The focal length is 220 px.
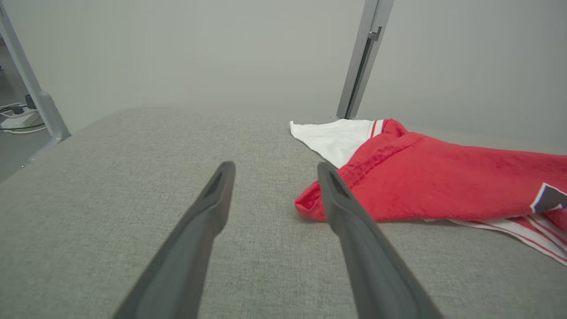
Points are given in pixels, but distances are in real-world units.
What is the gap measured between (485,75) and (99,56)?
3.763ft

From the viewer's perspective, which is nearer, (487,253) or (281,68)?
(487,253)

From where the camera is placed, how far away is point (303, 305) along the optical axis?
0.145 m

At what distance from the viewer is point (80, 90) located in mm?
711

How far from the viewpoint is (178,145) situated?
11.38 inches

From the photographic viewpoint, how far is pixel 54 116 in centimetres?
77.2

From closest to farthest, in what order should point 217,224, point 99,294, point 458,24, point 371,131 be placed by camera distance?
point 217,224, point 99,294, point 371,131, point 458,24

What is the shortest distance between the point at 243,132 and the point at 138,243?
19.8 cm

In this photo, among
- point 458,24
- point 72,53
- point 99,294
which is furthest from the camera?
point 72,53

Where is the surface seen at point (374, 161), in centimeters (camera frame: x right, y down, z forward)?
(10.3, 0.9, 24.3)

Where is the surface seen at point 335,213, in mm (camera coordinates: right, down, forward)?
(19, 22, 79)

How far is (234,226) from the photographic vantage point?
191mm

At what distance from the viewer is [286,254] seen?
17.3cm

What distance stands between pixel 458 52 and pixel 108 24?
0.971m

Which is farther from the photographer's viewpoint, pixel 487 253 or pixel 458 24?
pixel 458 24

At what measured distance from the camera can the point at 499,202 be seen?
0.203 m

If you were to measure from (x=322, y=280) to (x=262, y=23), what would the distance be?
1.958 ft

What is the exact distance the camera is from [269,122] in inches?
14.33

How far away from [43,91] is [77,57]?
237 millimetres

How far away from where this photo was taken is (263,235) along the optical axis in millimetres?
185

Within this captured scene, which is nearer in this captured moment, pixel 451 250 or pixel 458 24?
pixel 451 250

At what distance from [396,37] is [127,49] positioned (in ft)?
2.500

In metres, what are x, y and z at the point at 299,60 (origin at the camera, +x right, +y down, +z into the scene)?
(0.046, -0.260, 0.610)
